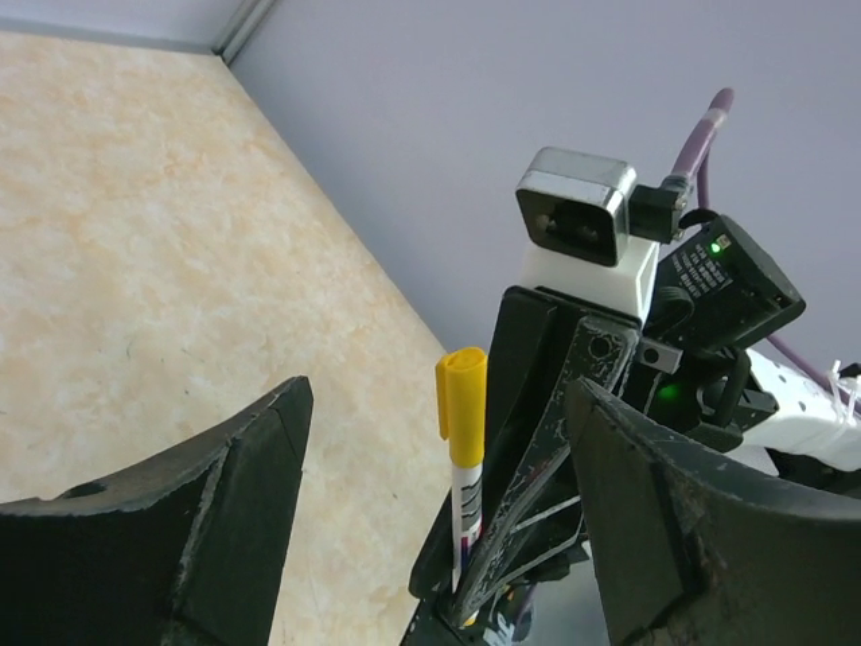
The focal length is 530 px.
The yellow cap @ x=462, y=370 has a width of 1.3 centimeters.
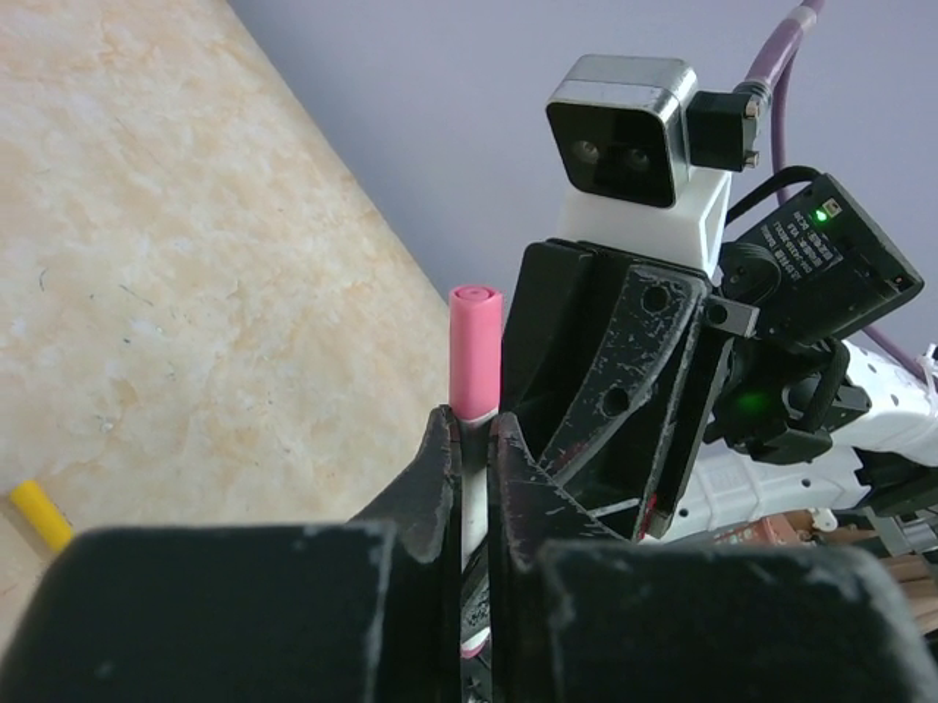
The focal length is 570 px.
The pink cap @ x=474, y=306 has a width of 1.1 centimeters.
